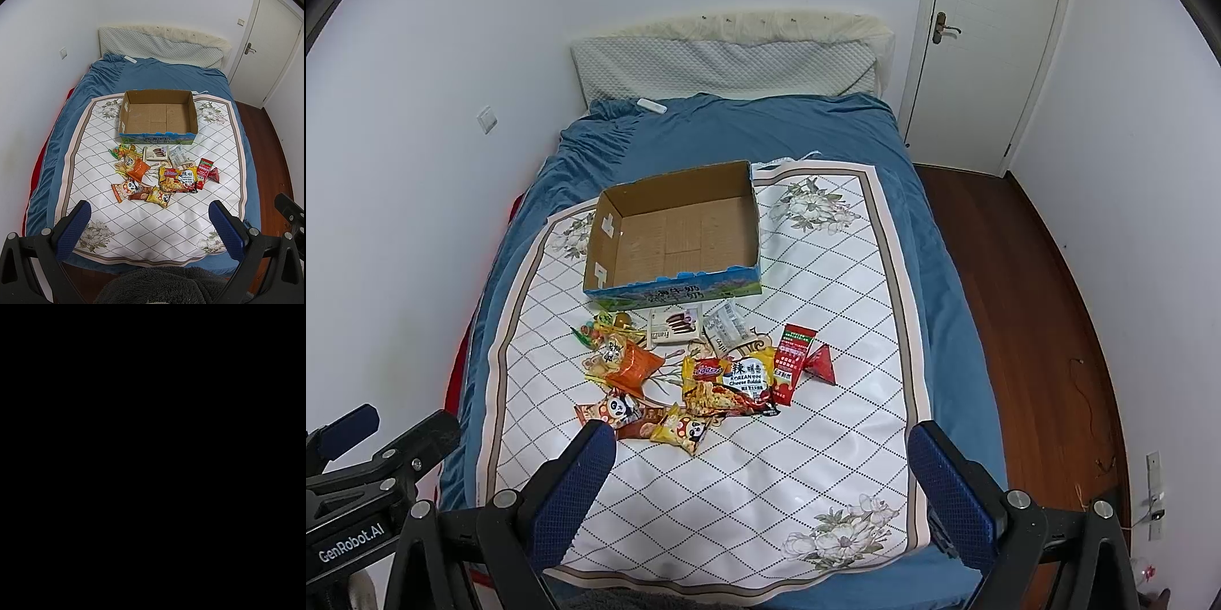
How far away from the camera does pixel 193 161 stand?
2.045 ft

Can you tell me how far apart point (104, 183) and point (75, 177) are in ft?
0.441

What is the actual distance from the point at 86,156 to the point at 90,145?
0.196 feet

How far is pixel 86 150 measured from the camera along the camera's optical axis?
0.597 meters

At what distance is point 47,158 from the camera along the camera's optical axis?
75.7cm

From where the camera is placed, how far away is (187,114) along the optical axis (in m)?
0.723

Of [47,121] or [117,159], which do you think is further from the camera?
[47,121]

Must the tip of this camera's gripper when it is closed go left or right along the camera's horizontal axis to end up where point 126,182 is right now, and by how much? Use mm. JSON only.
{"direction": "left", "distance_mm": 103}

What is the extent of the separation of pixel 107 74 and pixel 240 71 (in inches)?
67.75

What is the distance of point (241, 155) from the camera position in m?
0.611

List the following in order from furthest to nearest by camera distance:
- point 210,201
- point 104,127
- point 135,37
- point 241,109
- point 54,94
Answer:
1. point 241,109
2. point 135,37
3. point 54,94
4. point 104,127
5. point 210,201

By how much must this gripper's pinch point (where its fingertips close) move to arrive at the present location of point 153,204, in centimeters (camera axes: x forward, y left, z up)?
(41.2, -0.6, -16.8)

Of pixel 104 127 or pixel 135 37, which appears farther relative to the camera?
pixel 135 37

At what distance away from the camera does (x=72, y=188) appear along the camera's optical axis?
0.517 metres

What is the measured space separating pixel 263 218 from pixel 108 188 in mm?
1730

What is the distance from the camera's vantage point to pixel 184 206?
21.27 inches

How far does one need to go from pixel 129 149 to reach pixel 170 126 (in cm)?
23.0

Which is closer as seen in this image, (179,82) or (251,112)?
(179,82)

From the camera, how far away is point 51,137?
839mm

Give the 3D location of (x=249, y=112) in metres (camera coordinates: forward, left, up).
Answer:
(1.837, -1.553, 0.643)

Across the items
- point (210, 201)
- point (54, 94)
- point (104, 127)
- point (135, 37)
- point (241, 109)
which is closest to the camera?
point (210, 201)

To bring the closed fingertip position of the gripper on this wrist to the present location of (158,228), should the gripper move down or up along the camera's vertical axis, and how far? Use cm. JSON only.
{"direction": "down", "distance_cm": 25.3}

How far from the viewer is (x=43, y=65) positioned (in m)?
0.617

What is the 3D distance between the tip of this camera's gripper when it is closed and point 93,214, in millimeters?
462

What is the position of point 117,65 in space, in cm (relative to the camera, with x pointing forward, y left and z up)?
(133.0, 36.4, 94.2)

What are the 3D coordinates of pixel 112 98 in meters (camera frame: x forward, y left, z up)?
(0.764, 0.227, 0.310)

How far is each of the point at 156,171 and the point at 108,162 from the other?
21.3 cm
